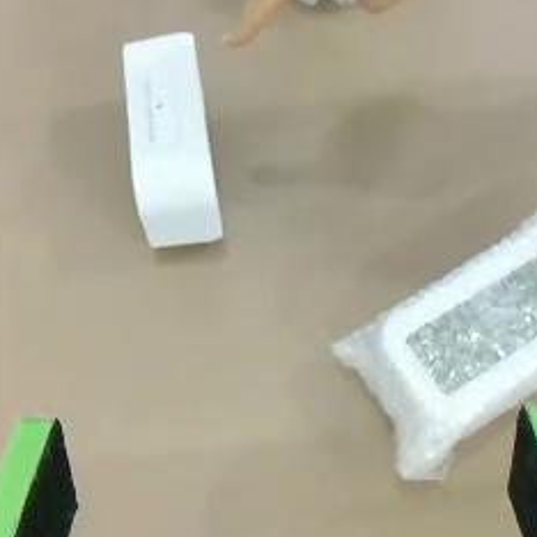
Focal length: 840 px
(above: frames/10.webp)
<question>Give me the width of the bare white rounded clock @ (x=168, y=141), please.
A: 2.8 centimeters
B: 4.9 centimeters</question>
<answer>B: 4.9 centimeters</answer>
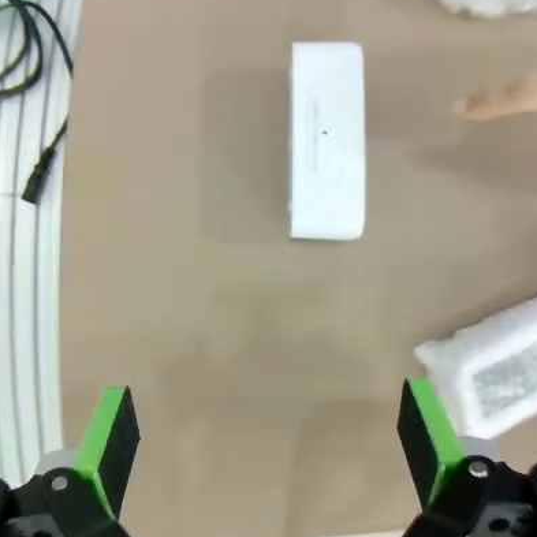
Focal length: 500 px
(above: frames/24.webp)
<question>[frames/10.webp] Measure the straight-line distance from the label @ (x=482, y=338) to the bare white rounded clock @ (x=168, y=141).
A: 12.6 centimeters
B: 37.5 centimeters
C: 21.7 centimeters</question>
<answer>C: 21.7 centimeters</answer>
